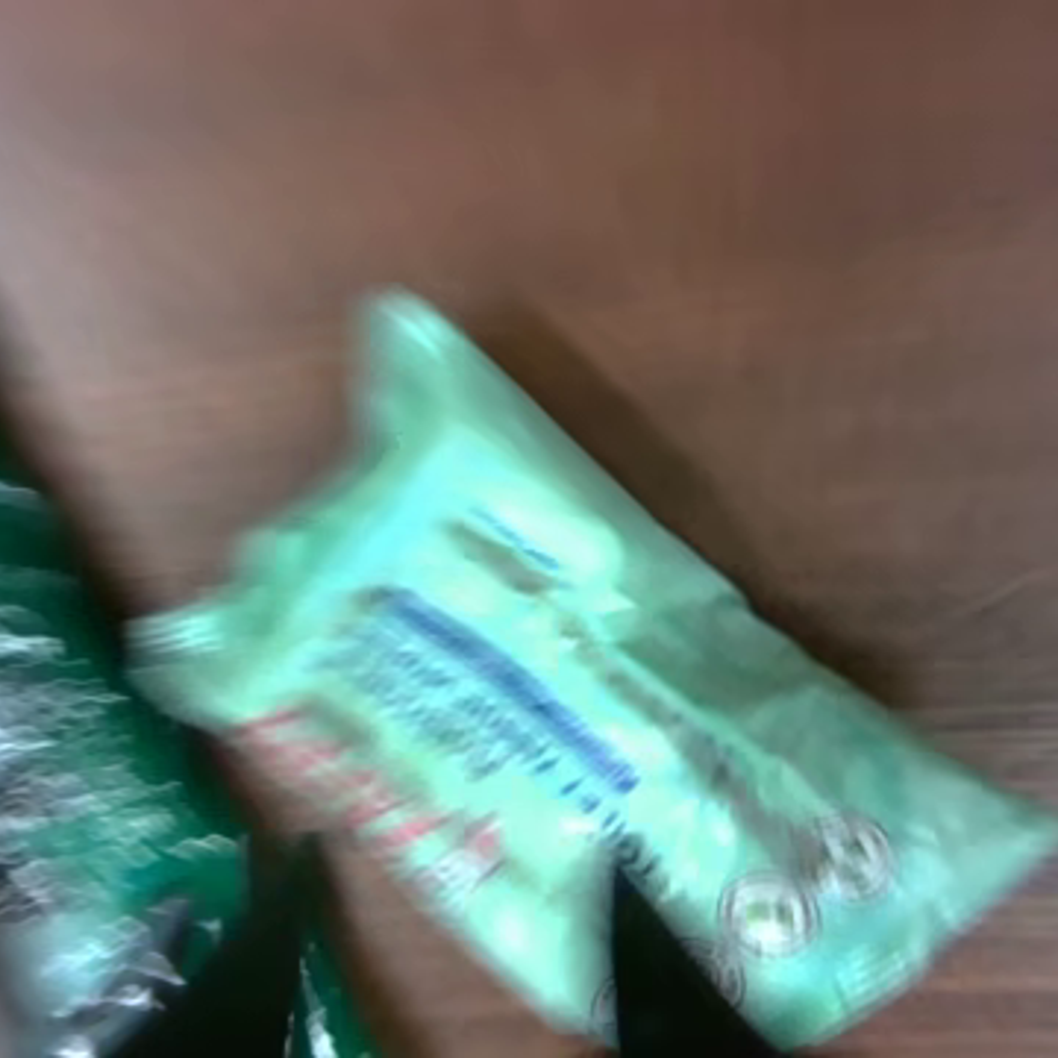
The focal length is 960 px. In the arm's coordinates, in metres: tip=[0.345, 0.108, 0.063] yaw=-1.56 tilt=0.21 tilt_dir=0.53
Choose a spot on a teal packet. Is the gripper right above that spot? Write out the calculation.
Teal packet: at (474, 656)
Spot straight below the gripper: (488, 700)
Gap right in the picture ~ -0.002 m
Gap up in the picture ~ 0.006 m
Picture right, in the arm's axes = (cos(yaw), sin(yaw)) = (cos(-1.56), sin(-1.56)) = (0.011, -1.000)
Picture up, in the arm's axes = (-sin(yaw), cos(yaw)) = (1.000, 0.011)
Move = gap right * picture right + gap up * picture up = -0.002 * (0.011, -1.000) + 0.006 * (1.000, 0.011) = (0.006, 0.002) m
New position = tip + move = (0.345, 0.108) + (0.006, 0.002) = (0.351, 0.110) m
Length of the move = sqrt(0.006**2 + 0.002**2) = 0.006 m
Lined up (within 0.02 m)? 0.006 < 0.02, so yes
